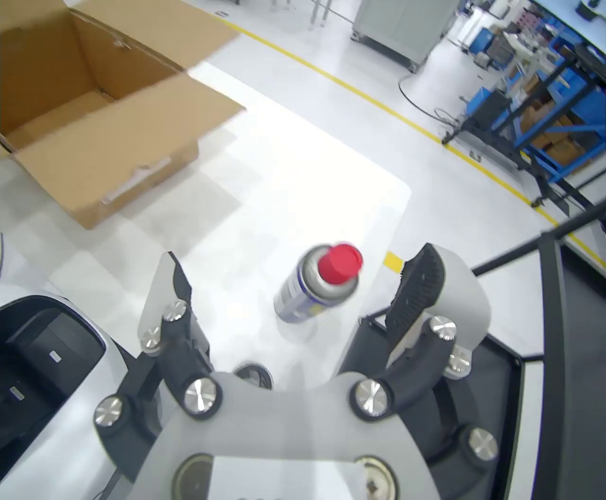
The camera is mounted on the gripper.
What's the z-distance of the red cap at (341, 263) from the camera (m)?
0.196m or so.
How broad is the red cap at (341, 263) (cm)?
Roughly 4.0cm.
